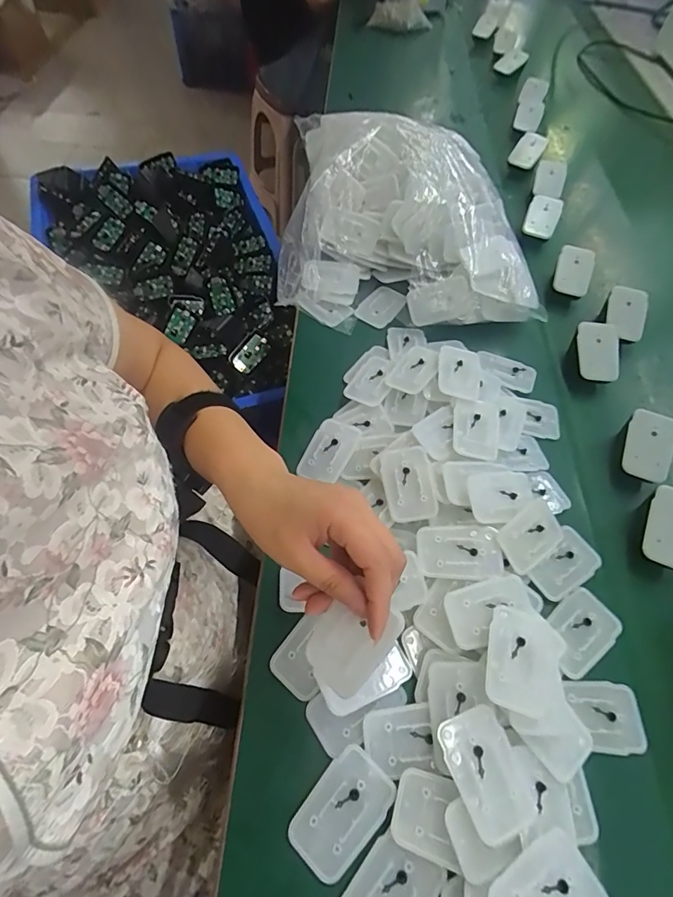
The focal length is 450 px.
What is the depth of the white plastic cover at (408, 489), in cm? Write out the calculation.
Edge pixels: (403, 447), (415, 522)
Physical span ≈ 6.9 cm
Apparent span = √((415 − 403)² + (522 − 447)²) = 76 px
Depth = focal length × physical span / apparent span = 450 × 6.9 / 76 = 40.9 cm
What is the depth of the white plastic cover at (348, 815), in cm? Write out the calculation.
Edge pixels: (377, 765), (303, 861)
Physical span ≈ 8.1 cm
Apparent span = √((377 − 303)² + (861 − 765)²) = 121 px
Depth = focal length × physical span / apparent span = 450 × 8.1 / 121 = 30.1 cm
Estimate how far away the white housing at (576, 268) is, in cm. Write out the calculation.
Edge pixels: (579, 247), (567, 296)
Physical span ≈ 6.5 cm
Apparent span = √((579 − 567)² + (296 − 247)²) = 50 px
Depth = focal length × physical span / apparent span = 450 × 6.5 / 50 = 58.5 cm
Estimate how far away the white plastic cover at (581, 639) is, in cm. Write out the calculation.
Edge pixels: (615, 615), (561, 671)
Physical span ≈ 6.3 cm
Apparent span = √((615 − 561)² + (671 − 615)²) = 78 px
Depth = focal length × physical span / apparent span = 450 × 6.3 / 78 = 36.3 cm
